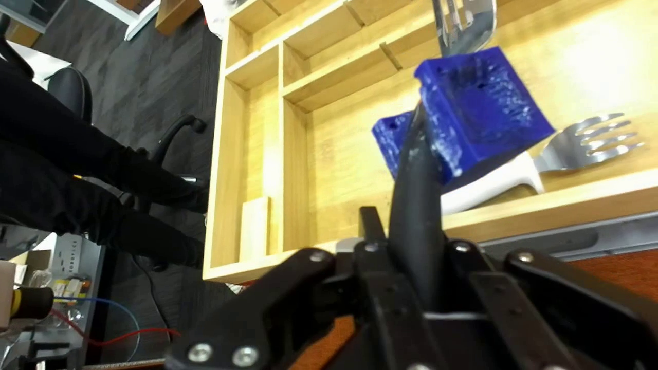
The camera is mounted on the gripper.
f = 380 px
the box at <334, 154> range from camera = 0.31m
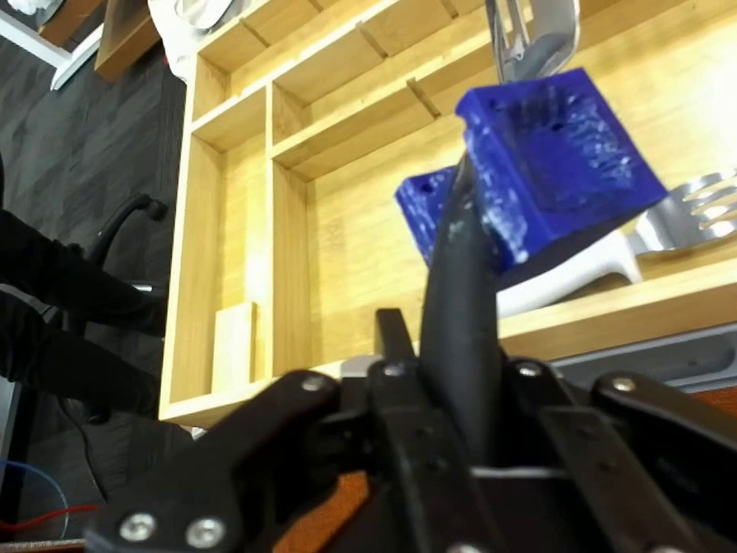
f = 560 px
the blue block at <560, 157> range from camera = 0.15m
